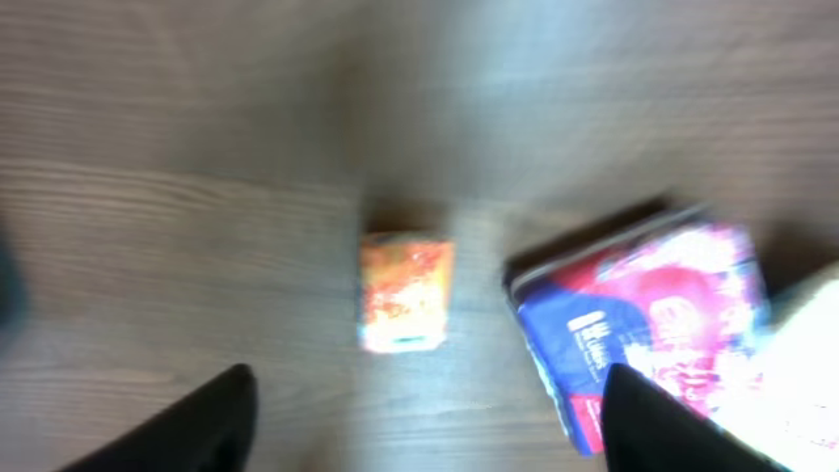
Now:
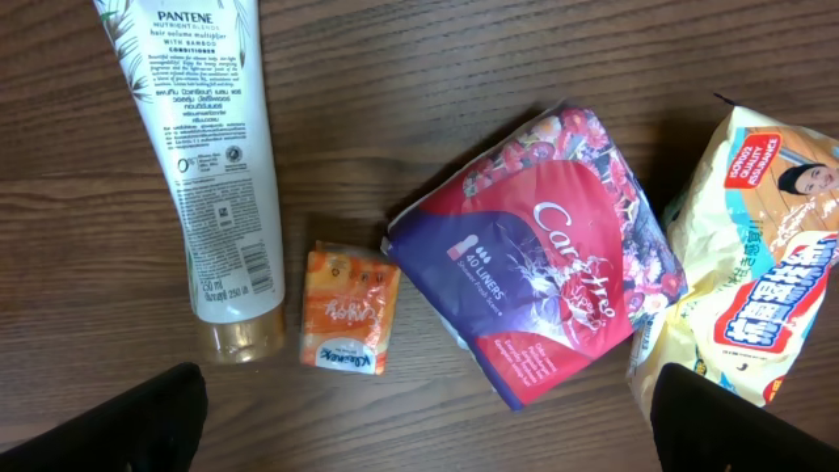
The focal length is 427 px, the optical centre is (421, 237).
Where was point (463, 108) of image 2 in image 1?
[598, 186]
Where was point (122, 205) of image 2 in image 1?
[275, 211]
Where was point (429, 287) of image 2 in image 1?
[541, 346]
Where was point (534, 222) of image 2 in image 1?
[650, 314]
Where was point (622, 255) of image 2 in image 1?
[716, 353]
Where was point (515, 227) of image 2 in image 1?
[633, 315]
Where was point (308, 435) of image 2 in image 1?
[380, 427]
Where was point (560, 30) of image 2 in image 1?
[706, 135]
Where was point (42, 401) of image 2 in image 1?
[166, 356]
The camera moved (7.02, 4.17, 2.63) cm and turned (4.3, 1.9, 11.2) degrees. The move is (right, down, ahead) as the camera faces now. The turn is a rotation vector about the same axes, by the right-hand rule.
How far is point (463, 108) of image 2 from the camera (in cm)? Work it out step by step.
In image 1: (598, 186)
Lens distortion: small
Corrected for the turn = (598, 186) rotated by (-4.3, -1.9, -11.2) degrees = (570, 187)
Parallax in x = 570 - 463 = 107 px
Pixels from centre = 570 - 421 = 149 px
Depth = (focal length · move right - pixels from centre · move ahead) / parallax = (427 · 7.02 - 149 · 2.63) / 107 = (2997.54 - 391.87) / 107 = 2605.67 / 107 = 24.4 cm
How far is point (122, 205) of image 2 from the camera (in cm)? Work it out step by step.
In image 1: (275, 211)
Lens distortion: small
Corrected for the turn = (275, 211) rotated by (-4.3, -1.9, -11.2) degrees = (260, 273)
Parallax in x = 260 - 122 = 138 px
Pixels from centre = 260 - 421 = -161 px
Depth = (focal length · move right - pixels from centre · move ahead) / parallax = (427 · 7.02 - (-161) · 2.63) / 138 = (2997.54 - (-423.43)) / 138 = 3420.97 / 138 = 24.8 cm
